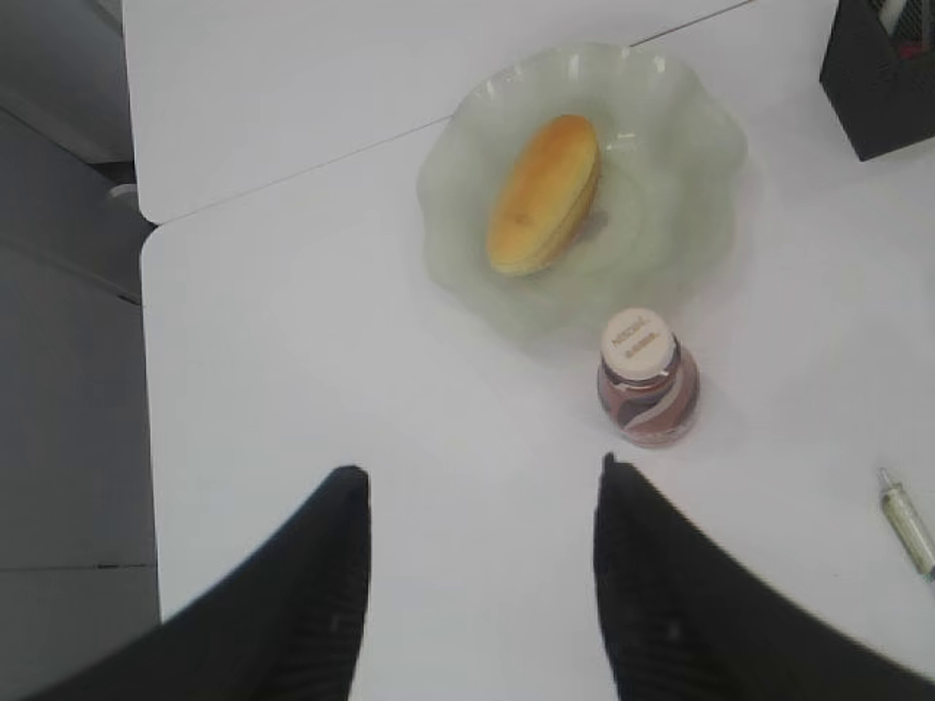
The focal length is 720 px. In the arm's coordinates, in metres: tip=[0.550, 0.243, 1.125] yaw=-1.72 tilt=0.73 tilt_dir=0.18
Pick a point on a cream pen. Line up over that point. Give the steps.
Cream pen: pixel (900, 511)
Spot straight below the gripper: (631, 550)
Error right in the image ≈ 0.151 m
Error up in the image ≈ 0.023 m
Image right, in the arm's axes = (cos(yaw), sin(yaw)) = (cos(-1.72), sin(-1.72)) = (-0.149, -0.989)
Image up, in the arm's axes = (-sin(yaw), cos(yaw)) = (0.989, -0.149)
Move = error right × image right + error up × image up = 0.151 × (-0.149, -0.989) + 0.023 × (0.989, -0.149) = (0.000, -0.153) m
Goal = tip + move = (0.550, 0.243) + (0.000, -0.153) = (0.550, 0.090) m
Length of the move = √(0.000² + (-0.153)²) = 0.153 m
Lined up to begin with (within 0.02 m)? 0.153 ≥ 0.02, so no
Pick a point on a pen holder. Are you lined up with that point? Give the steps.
Pen holder: pixel (881, 91)
Spot straight below the gripper: (631, 550)
Error right in the image ≈ 0.160 m
Error up in the image ≈ 0.255 m
Image right, in the arm's axes = (cos(yaw), sin(yaw)) = (cos(-1.72), sin(-1.72)) = (-0.149, -0.989)
Image up, in the arm's axes = (-sin(yaw), cos(yaw)) = (0.989, -0.149)
Move = error right × image right + error up × image up = 0.160 × (-0.149, -0.989) + 0.255 × (0.989, -0.149) = (0.228, -0.196) m
Goal = tip + move = (0.550, 0.243) + (0.228, -0.196) = (0.778, 0.047) m
Length of the move = √(0.228² + (-0.196)²) = 0.301 m
Lined up (within 0.02 m)? 0.301 ≥ 0.02, so no
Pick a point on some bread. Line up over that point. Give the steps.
Bread: pixel (547, 196)
Spot straight below the gripper: (631, 550)
Error right in the image ≈ -0.037 m
Error up in the image ≈ 0.220 m
Image right, in the arm's axes = (cos(yaw), sin(yaw)) = (cos(-1.72), sin(-1.72)) = (-0.149, -0.989)
Image up, in the arm's axes = (-sin(yaw), cos(yaw)) = (0.989, -0.149)
Move = error right × image right + error up × image up = -0.037 × (-0.149, -0.989) + 0.220 × (0.989, -0.149) = (0.223, 0.004) m
Goal = tip + move = (0.550, 0.243) + (0.223, 0.004) = (0.773, 0.247) m
Length of the move = √(0.223² + 0.004²) = 0.223 m
Lined up to begin with (within 0.02 m)? 0.223 ≥ 0.02, so no
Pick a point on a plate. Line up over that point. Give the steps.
Plate: pixel (658, 227)
Spot straight below the gripper: (631, 550)
Error right in the image ≈ 0.031 m
Error up in the image ≈ 0.218 m
Image right, in the arm's axes = (cos(yaw), sin(yaw)) = (cos(-1.72), sin(-1.72)) = (-0.149, -0.989)
Image up, in the arm's axes = (-sin(yaw), cos(yaw)) = (0.989, -0.149)
Move = error right × image right + error up × image up = 0.031 × (-0.149, -0.989) + 0.218 × (0.989, -0.149) = (0.211, -0.063) m
Goal = tip + move = (0.550, 0.243) + (0.211, -0.063) = (0.761, 0.180) m
Length of the move = √(0.211² + (-0.063)²) = 0.220 m
Lined up to begin with (within 0.02 m)? 0.220 ≥ 0.02, so no
